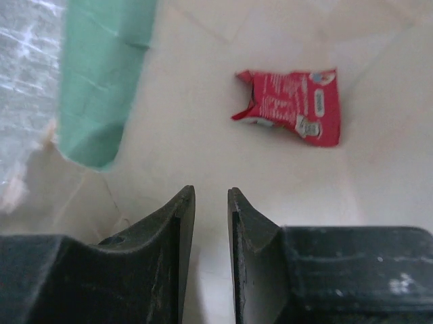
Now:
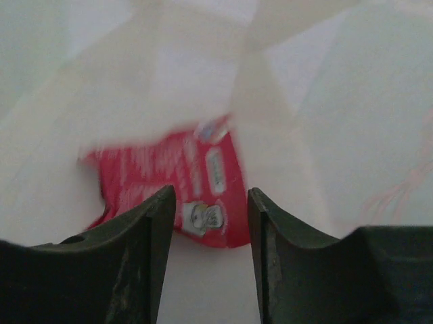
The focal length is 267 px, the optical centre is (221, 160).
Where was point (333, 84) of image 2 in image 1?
[377, 83]
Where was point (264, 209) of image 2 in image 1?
on the gripper
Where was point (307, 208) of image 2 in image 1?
[345, 174]
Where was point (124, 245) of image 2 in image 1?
on the gripper
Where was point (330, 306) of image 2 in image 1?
on the gripper
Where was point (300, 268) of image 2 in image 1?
on the gripper
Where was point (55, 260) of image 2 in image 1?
on the gripper
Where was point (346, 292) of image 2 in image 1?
on the gripper
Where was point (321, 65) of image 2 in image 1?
[368, 65]
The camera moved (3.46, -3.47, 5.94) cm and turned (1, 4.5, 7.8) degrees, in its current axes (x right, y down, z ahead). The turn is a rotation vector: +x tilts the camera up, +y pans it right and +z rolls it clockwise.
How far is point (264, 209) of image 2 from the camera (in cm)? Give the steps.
Match in image 1: it moves with the camera, so can't triangulate
Depth: about 10.6 cm
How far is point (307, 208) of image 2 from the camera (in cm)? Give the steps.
Match in image 1: (345, 174)
Lens distortion: small
Corrected for the turn = (345, 174) rotated by (-1, -4.5, -7.8) degrees = (321, 163)
Shift in y = 163 - 208 = -45 px
Pixels from centre = 163 - 160 = 3 px
Depth = (focal length * move down - pixels from centre * move ahead) / shift = (267 * (-3.47) - 3 * 5.94) / (-45) = (-926.49 - 17.82) / (-45) = -944.31 / (-45) = 21.0 cm
